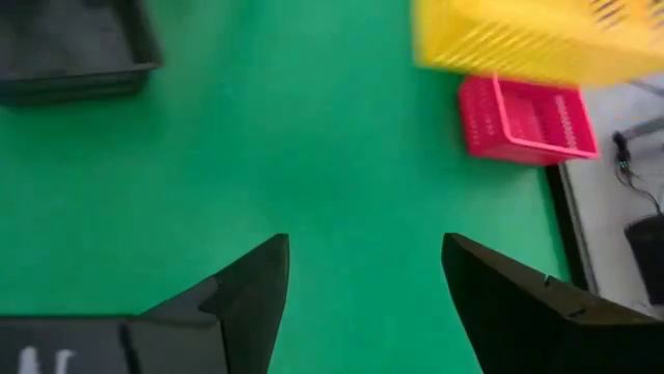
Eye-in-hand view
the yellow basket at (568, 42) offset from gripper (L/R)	87 mm to the right.
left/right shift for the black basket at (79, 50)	197 mm to the left.
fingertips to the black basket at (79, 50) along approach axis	167 mm.
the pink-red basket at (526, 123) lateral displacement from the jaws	236 mm to the right.
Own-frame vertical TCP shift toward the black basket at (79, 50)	Up.
